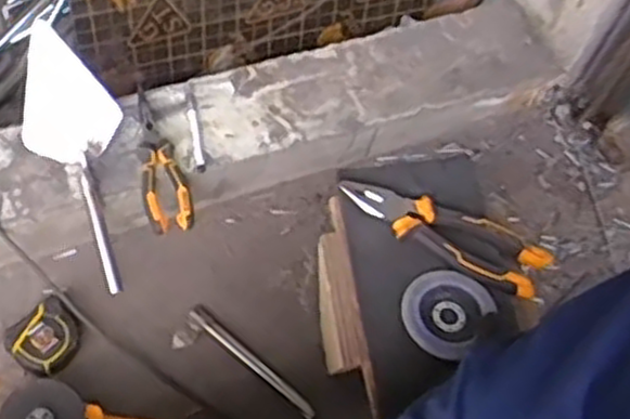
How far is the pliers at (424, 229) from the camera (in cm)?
74.0
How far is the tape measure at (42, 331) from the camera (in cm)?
97.8
